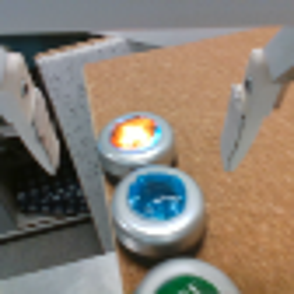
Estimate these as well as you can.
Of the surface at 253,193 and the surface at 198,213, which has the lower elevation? Of the surface at 253,193 and the surface at 198,213, the surface at 253,193 is lower.
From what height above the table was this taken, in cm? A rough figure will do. The camera is 24 cm above the table.
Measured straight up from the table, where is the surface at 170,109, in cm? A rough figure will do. Measured up from the table, the surface at 170,109 is at 0 cm.
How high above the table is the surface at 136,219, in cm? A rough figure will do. Measured up from the table, the surface at 136,219 is at 4 cm.
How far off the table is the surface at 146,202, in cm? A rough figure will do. Relative to the table, the height of the surface at 146,202 is 4 cm.
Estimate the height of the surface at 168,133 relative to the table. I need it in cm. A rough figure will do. The surface at 168,133 is 4 cm above the table.
